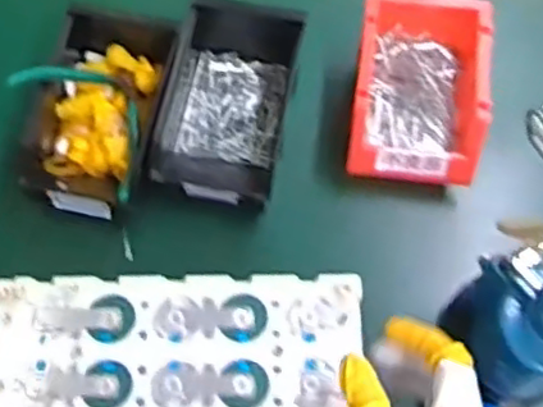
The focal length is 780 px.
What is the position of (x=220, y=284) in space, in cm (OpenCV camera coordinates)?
(-3.4, 5.3, 50.6)

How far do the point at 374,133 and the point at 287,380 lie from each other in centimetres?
28.8

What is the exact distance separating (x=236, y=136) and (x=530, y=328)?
31.7 cm

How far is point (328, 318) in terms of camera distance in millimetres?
502

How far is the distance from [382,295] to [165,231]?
0.219 meters

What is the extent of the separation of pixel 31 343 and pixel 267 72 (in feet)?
1.202

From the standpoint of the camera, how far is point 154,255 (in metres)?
0.689

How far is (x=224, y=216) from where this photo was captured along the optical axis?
2.300ft

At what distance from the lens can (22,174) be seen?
2.139 ft

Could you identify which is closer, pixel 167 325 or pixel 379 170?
pixel 167 325

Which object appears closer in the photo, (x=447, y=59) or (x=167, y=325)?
(x=167, y=325)

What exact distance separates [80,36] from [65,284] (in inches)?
12.45

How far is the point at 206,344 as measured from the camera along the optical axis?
0.493m

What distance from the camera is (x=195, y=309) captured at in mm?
502

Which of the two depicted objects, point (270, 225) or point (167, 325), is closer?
point (167, 325)

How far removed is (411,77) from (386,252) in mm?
164

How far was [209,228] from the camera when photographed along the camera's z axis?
69.9cm

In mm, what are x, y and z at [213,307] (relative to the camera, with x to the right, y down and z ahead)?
(-39, 68, 504)

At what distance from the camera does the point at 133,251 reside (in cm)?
68.4

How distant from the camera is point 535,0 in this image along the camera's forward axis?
32.75 inches

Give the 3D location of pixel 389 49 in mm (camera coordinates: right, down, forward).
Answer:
(106, -140, 717)
